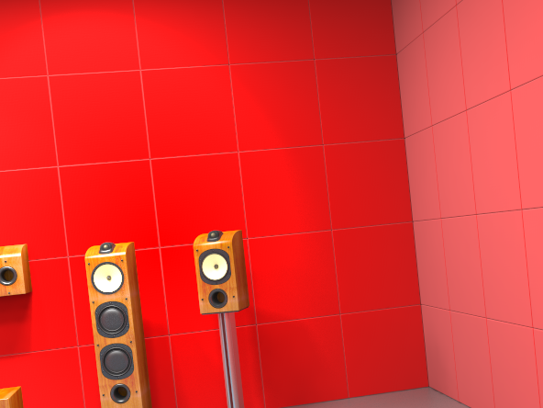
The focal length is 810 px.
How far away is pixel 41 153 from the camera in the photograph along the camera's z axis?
458 cm

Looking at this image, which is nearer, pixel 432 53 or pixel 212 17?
pixel 432 53

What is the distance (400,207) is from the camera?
15.9ft

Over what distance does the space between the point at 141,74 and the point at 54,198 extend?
84 centimetres

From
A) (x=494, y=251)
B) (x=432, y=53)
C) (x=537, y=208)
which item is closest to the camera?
(x=537, y=208)

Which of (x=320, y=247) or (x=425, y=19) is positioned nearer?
(x=425, y=19)

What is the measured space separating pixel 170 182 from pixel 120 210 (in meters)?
0.32

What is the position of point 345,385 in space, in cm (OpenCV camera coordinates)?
(44, 107, 473)

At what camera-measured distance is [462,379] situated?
422 centimetres

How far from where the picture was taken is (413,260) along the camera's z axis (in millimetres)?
4832

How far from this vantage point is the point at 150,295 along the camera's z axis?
4.61 metres

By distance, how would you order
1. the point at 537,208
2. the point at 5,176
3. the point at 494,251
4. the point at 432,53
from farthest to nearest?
the point at 5,176
the point at 432,53
the point at 494,251
the point at 537,208

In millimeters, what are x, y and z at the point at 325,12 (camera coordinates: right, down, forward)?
(317, -1117, 4840)

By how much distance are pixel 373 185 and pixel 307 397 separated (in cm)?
131

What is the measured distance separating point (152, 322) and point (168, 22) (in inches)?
66.5

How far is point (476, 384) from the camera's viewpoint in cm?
403

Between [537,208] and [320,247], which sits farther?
[320,247]

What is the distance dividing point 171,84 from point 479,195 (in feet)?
6.20

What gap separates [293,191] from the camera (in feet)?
15.6

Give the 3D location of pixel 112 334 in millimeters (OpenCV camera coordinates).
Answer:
(-788, 645, 4054)

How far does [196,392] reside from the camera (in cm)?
462

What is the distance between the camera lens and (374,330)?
4774 millimetres

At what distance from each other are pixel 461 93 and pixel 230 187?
147 cm
